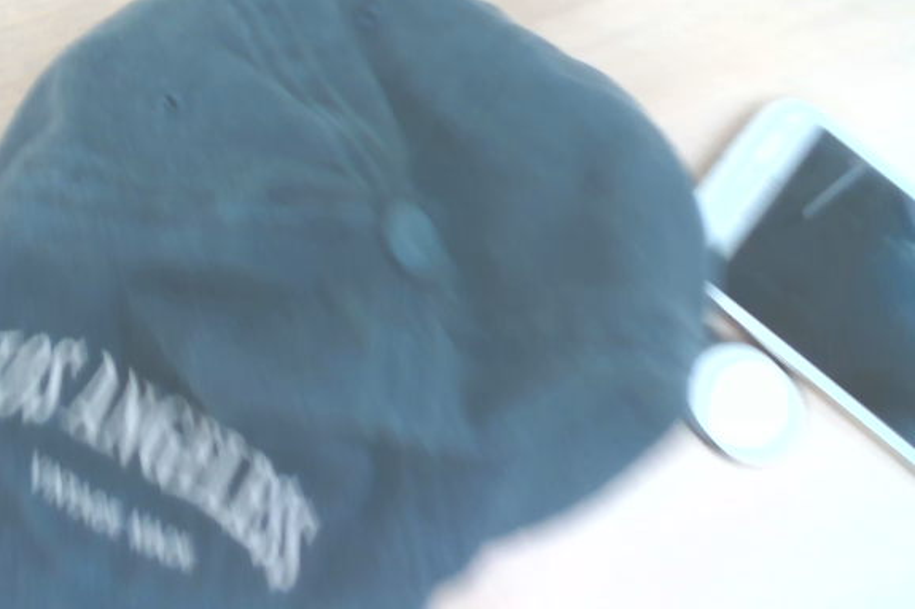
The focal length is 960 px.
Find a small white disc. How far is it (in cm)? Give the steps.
Location: (745, 406)
Opposite edges: (713, 446), (774, 362)
Size in pixels = √((774 - 713)² + (446 - 362)²) = 104 px
Actual size ≈ 3.3 cm
Depth = focal length · actual size / size in pixels = 960 · 3.3 / 104 = 30.5 cm
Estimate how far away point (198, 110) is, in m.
0.245
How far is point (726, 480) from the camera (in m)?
0.305
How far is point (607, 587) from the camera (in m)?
0.300
